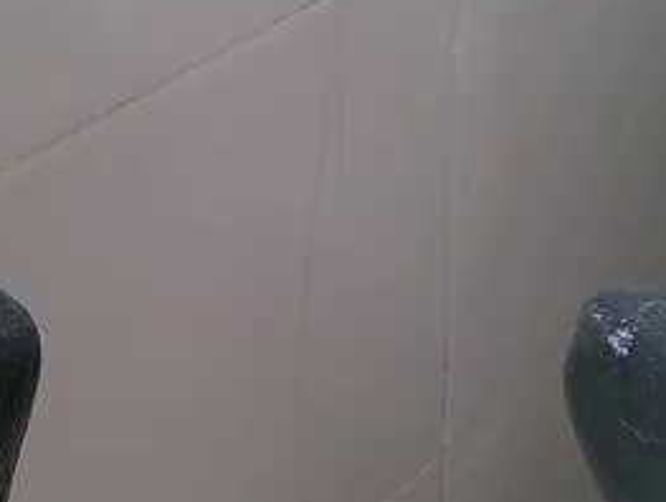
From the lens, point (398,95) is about 30.9 cm away.
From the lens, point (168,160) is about 26.0 cm away.
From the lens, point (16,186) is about 23.2 cm away.
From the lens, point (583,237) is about 44.1 cm away.
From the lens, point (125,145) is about 24.9 cm away.
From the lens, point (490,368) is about 44.3 cm away.
